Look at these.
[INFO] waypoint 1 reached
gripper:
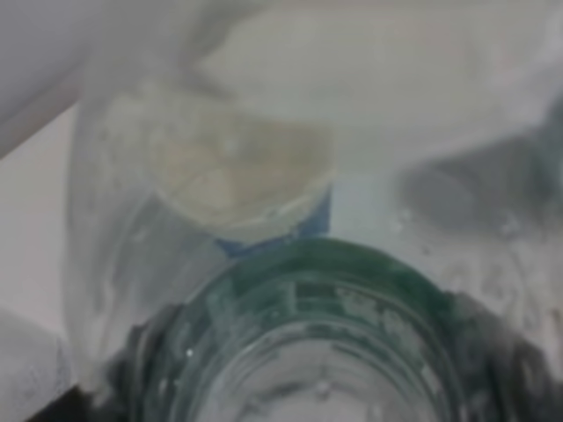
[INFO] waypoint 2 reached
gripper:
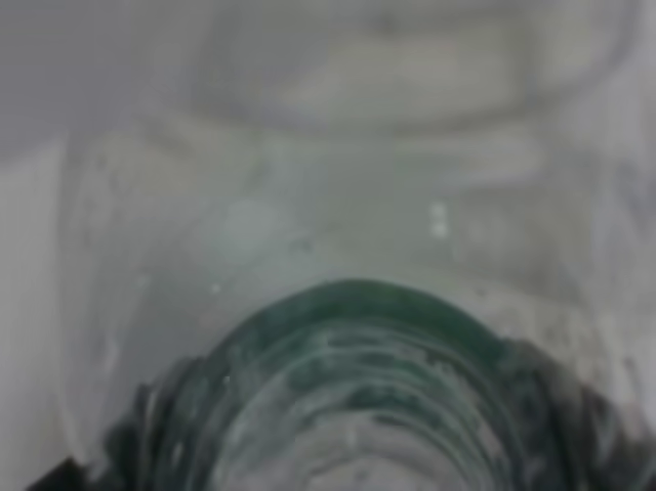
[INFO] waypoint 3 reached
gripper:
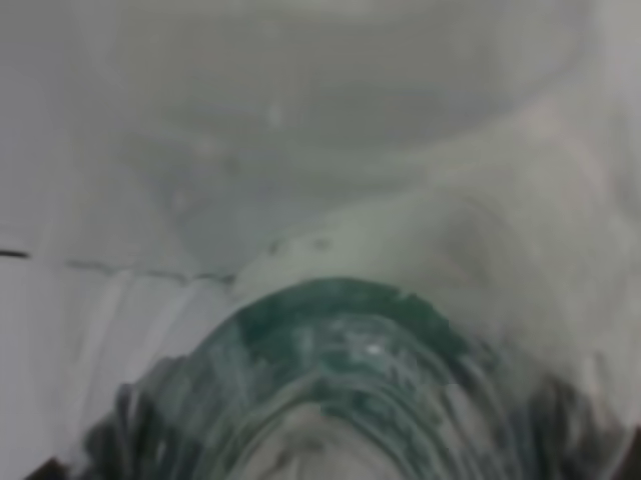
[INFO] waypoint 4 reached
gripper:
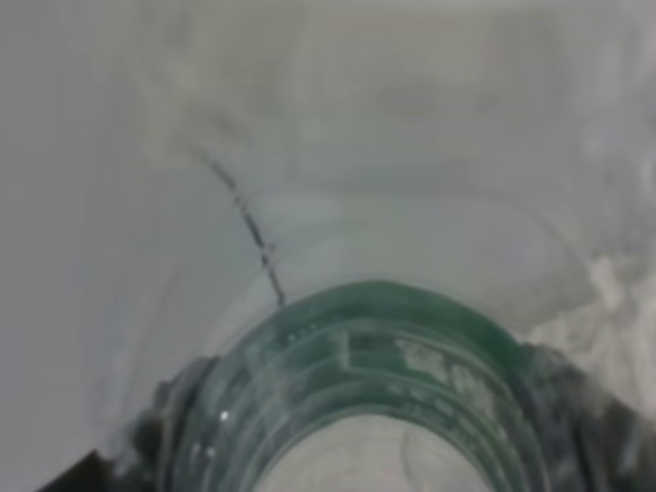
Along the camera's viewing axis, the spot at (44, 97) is 0.38 m out.
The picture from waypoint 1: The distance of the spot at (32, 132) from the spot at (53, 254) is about 0.10 m.
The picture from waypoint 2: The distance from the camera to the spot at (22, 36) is 0.29 m.
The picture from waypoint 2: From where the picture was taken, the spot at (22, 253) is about 0.27 m away.
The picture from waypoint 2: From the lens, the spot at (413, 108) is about 0.27 m away.
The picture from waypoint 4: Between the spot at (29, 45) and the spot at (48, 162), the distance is 0.07 m.
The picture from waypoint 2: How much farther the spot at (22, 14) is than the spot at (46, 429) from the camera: 0.05 m.
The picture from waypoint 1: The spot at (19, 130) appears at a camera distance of 0.34 m.
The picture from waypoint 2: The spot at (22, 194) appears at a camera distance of 0.27 m.
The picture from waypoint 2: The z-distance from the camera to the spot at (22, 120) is 0.28 m.
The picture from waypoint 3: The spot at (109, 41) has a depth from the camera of 0.29 m.
